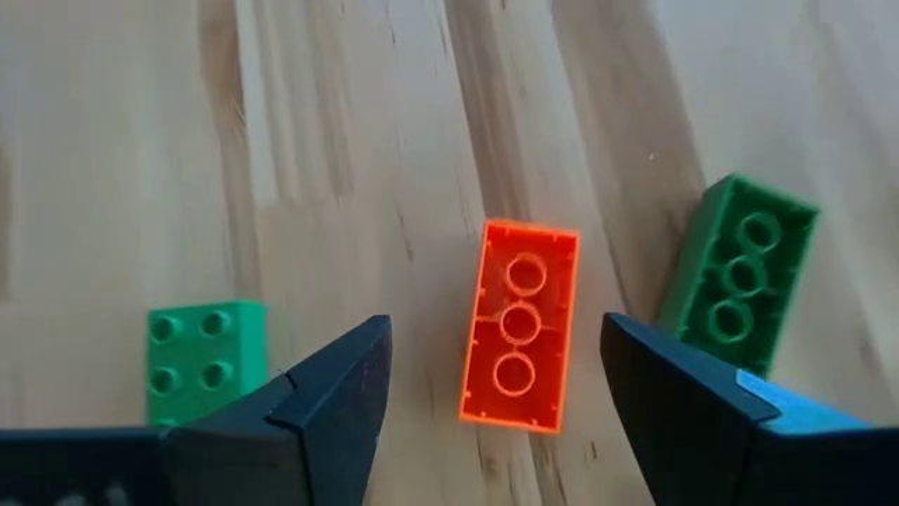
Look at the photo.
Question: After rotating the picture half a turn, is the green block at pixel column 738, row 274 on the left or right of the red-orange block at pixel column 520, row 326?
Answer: left

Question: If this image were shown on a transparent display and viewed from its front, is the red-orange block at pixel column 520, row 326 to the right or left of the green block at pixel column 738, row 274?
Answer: left

